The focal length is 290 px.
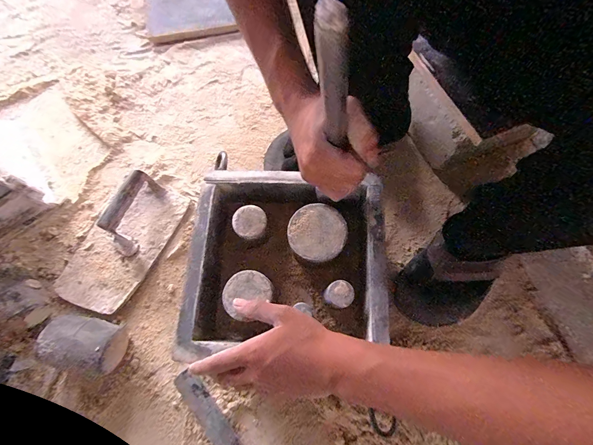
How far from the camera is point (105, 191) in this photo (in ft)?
1.743

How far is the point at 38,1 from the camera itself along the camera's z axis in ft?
2.335

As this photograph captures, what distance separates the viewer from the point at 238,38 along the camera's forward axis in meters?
0.638

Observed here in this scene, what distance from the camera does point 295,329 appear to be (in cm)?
29.3

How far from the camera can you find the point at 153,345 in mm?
439

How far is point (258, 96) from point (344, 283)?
0.437 meters

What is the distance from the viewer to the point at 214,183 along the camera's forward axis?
39.1 centimetres

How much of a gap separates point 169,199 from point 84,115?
27.1 cm

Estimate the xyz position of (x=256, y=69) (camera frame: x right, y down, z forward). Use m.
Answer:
(-0.085, -0.325, 0.615)

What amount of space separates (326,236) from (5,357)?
0.503 meters

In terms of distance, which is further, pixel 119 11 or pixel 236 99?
pixel 119 11

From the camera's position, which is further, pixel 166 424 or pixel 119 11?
pixel 119 11

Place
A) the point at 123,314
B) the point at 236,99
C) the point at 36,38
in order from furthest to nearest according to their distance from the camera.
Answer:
the point at 36,38, the point at 236,99, the point at 123,314

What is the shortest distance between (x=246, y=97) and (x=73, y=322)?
48.6 cm

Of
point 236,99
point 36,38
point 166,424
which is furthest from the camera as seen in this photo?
point 36,38

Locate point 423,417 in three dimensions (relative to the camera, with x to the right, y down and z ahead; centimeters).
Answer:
(16.5, 25.3, 37.6)

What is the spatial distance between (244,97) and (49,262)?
459mm

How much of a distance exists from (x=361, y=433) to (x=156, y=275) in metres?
0.377

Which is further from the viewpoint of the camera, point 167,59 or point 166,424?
point 167,59

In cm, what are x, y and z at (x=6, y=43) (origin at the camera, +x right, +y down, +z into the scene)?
(-65.8, -40.8, 65.9)

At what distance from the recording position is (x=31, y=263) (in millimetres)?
489

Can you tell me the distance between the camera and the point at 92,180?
53.3cm

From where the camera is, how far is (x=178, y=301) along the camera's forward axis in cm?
46.1
